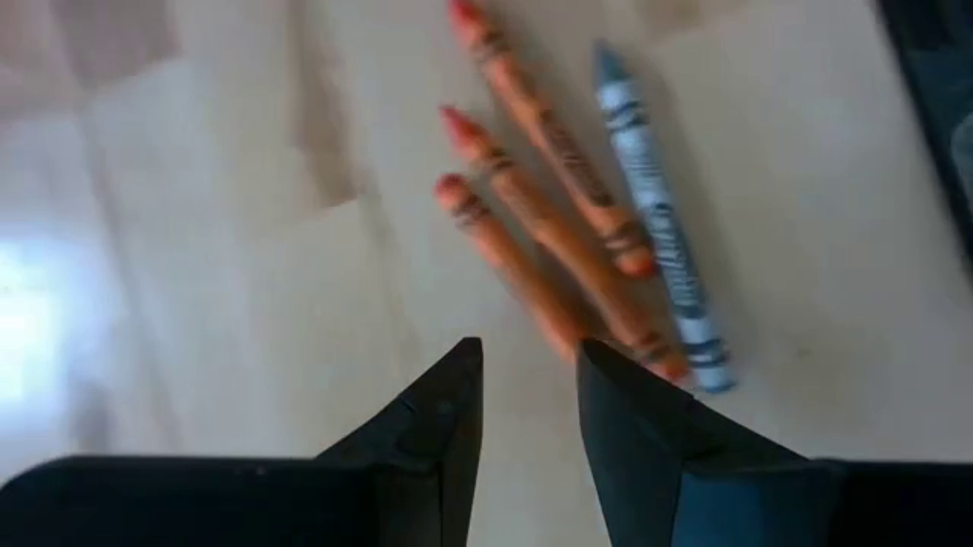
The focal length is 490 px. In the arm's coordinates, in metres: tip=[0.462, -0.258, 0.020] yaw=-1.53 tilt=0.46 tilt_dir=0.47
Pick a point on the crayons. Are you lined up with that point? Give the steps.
Crayons: pixel (598, 210)
Going straight down, the gripper lands at: (544, 354)
Offset right in the picture ≈ 0.014 m
Offset up in the picture ≈ 0.036 m
Picture right, in the arm's axes = (cos(yaw), sin(yaw)) = (cos(-1.53), sin(-1.53)) = (0.041, -0.999)
Picture up, in the arm's axes = (-sin(yaw), cos(yaw)) = (0.999, 0.041)
Move = offset right · picture right + offset up · picture up = 0.014 · (0.041, -0.999) + 0.036 · (0.999, 0.041) = (0.037, -0.013) m
New position = tip + move = (0.462, -0.258) + (0.037, -0.013) = (0.499, -0.271) m
Distance to move = √(0.037² + (-0.013)²) = 0.039 m
Lined up (within 0.02 m)? 0.039 ≥ 0.02, so no
